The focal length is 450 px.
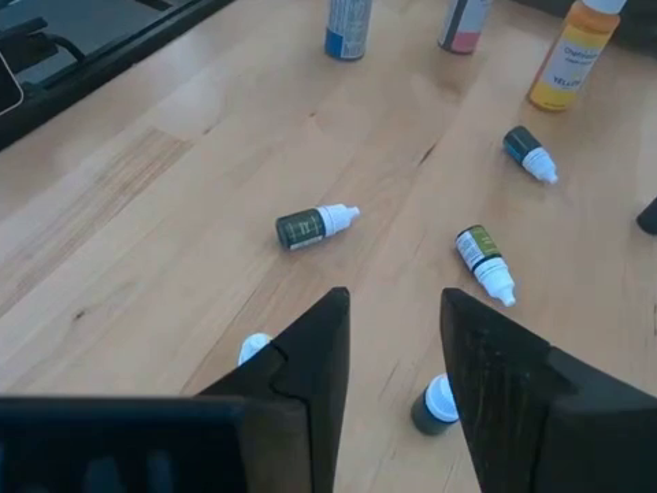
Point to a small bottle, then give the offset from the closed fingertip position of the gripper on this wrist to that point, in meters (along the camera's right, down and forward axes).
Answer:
[434,403], offset (0.027, 0.046, 0.072)

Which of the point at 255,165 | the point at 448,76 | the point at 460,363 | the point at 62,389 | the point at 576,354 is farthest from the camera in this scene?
the point at 448,76

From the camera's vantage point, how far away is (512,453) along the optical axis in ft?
0.230

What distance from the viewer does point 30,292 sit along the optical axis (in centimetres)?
22.4

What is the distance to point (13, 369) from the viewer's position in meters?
0.202

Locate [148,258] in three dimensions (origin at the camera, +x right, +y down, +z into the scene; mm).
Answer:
(-96, 6, 240)

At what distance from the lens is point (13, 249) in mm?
237

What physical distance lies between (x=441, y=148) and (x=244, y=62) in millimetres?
170

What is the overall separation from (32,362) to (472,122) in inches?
12.27

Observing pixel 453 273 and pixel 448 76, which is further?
pixel 448 76

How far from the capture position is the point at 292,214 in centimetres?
24.7

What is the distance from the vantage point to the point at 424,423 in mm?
192

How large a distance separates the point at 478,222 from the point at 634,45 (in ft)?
1.067

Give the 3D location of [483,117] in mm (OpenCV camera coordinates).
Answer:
(121, -101, 338)

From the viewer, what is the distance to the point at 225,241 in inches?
9.85

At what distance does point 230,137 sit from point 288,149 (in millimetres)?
40

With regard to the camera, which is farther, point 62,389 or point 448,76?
point 448,76

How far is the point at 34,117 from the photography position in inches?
11.34
